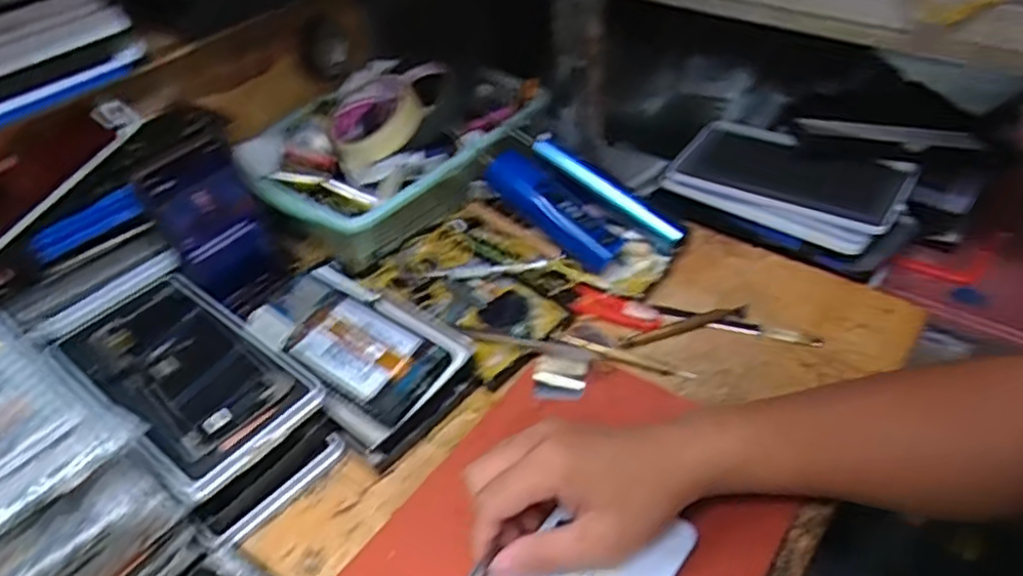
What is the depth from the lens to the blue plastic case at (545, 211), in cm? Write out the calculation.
Opposite edges: (493, 158), (612, 263)
Physical size across the view ≈ 13.4 cm
Size in the image = √((612 - 493)² + (263 - 158)²) = 159 px
Focal length ≈ 700 px
Distance = focal length · physical size / size in the image = 700 · 13.4 / 159 = 59.0 cm
